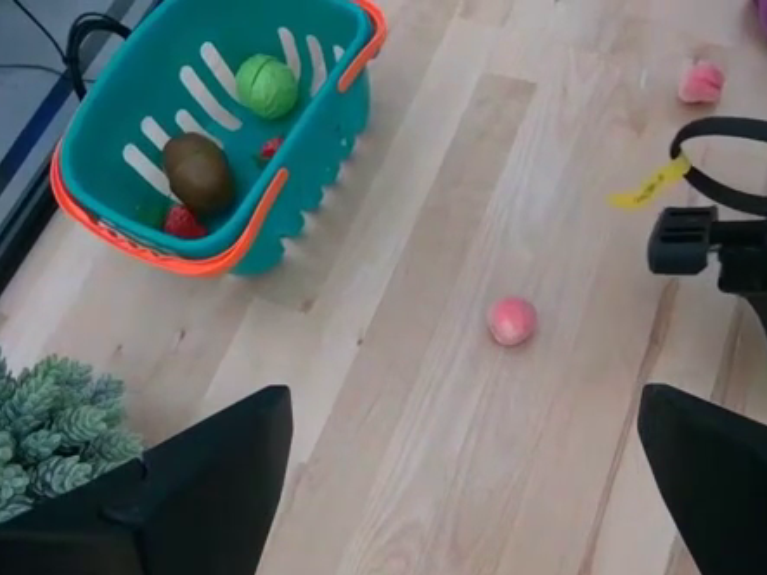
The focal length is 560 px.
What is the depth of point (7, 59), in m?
1.721
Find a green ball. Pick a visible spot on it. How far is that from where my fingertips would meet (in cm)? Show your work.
Where the fingertips would meet: at (471, 415), depth ≈ 11.0 cm
Green ball: at (265, 82), depth ≈ 44.5 cm
Ahead = object depth − fingertip depth = 44.5 − 11.0 = 33.5 cm
Right of the fingertips ≈ -13.3 cm
Down from the fingertips ≈ -20.6 cm
Distance = √(ahead² + right² + down²) = √(33.5² + (-13.3)² + (-20.6)²) = 41.5 cm
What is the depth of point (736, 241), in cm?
31.4
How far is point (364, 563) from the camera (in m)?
0.359
